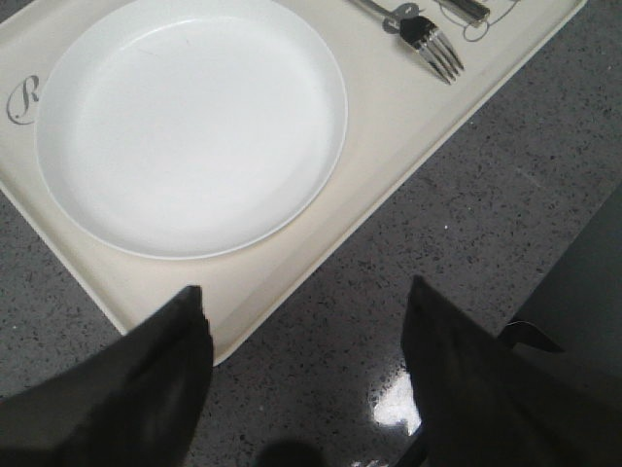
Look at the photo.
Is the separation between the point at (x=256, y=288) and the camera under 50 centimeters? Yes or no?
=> yes
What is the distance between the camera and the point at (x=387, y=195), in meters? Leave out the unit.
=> 0.276
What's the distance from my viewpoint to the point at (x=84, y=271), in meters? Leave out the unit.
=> 0.266
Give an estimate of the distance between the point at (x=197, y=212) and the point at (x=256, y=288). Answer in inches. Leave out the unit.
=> 2.3
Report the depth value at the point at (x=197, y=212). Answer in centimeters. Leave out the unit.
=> 28.2
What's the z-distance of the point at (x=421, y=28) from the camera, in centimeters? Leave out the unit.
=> 30.7
